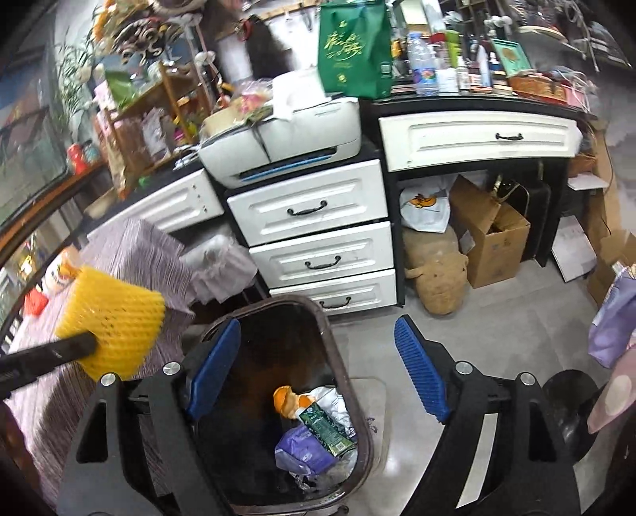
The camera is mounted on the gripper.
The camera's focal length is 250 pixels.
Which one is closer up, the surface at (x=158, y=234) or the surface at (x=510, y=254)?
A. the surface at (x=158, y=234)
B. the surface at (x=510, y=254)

A

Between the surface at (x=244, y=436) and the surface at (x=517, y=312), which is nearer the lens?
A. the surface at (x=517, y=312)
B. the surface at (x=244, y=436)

B

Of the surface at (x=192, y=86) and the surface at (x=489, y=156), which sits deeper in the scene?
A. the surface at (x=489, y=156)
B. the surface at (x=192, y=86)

B

